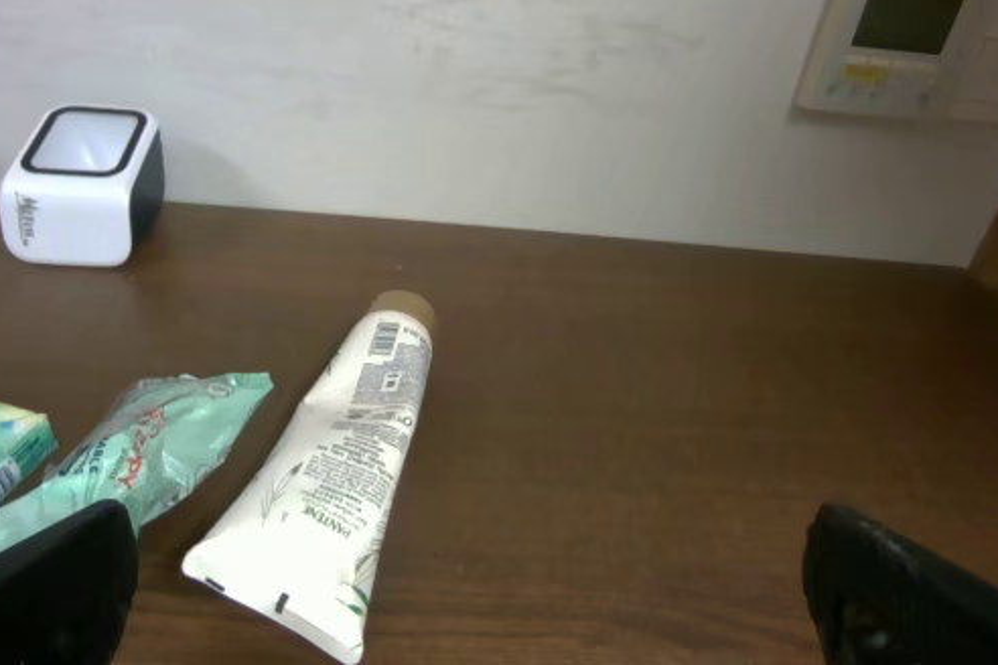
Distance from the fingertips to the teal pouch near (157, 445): 23.3 cm.
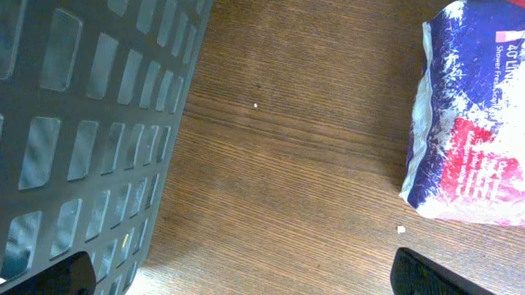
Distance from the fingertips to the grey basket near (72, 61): 9.6 cm.
